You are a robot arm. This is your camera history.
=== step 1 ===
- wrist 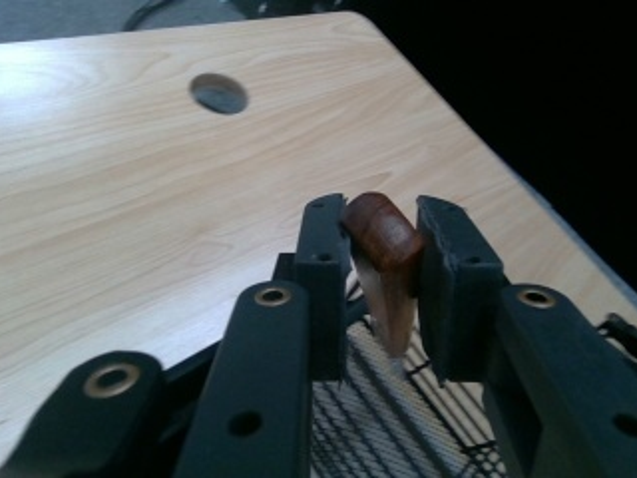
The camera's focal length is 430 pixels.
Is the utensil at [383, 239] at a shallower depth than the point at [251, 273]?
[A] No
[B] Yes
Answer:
[B] Yes
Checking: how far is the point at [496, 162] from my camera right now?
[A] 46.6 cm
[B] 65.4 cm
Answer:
[A] 46.6 cm
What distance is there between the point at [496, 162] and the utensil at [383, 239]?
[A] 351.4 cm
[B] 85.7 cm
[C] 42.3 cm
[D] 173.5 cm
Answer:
[C] 42.3 cm
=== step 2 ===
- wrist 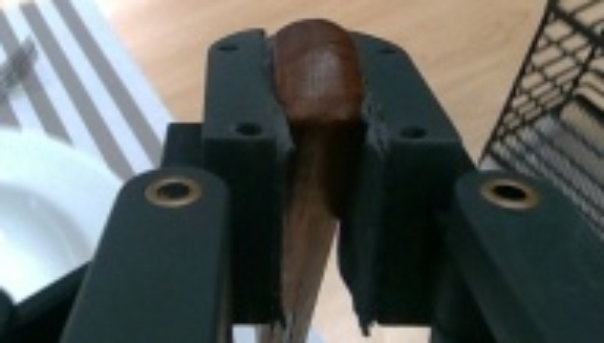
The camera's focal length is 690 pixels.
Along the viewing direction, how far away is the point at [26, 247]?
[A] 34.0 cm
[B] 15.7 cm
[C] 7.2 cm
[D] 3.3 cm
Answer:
[A] 34.0 cm
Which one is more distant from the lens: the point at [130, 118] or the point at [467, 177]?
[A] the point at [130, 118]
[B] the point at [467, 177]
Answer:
[A] the point at [130, 118]
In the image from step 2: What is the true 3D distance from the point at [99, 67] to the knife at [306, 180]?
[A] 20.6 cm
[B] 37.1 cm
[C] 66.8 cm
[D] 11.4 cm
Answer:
[B] 37.1 cm
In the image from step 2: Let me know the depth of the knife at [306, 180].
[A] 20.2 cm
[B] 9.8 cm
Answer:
[B] 9.8 cm
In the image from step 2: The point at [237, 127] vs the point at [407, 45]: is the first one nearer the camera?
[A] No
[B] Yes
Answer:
[B] Yes
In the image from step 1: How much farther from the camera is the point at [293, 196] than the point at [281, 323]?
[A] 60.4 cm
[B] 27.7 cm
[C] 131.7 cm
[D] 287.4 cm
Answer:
[B] 27.7 cm
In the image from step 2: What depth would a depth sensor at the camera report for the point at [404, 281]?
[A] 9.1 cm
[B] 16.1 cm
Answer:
[A] 9.1 cm
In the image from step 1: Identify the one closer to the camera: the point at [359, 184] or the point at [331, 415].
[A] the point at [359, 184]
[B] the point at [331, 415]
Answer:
[B] the point at [331, 415]
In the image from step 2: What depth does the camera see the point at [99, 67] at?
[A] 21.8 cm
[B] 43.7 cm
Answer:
[B] 43.7 cm
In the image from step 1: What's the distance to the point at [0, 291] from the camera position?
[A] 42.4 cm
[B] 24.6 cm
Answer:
[B] 24.6 cm
